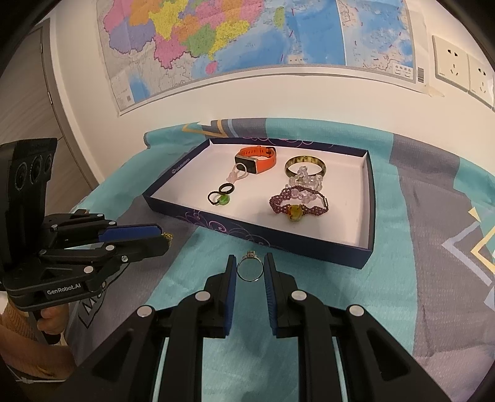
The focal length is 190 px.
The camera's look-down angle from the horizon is 40 degrees.
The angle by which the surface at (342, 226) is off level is 1 degree.
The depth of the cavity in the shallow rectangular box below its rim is 3 cm.
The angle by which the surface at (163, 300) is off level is 0 degrees.
